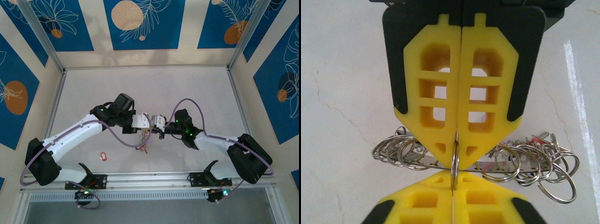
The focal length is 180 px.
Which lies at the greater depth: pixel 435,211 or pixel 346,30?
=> Pixel 346,30 is deeper.
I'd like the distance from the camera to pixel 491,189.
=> 70 millimeters or so.
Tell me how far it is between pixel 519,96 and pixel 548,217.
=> Estimated: 221 millimeters.
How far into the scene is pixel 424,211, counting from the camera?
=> Close to 58 millimeters.
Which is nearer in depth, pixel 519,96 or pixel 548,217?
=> Should be pixel 519,96.
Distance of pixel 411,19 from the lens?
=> I'd estimate 61 millimeters.
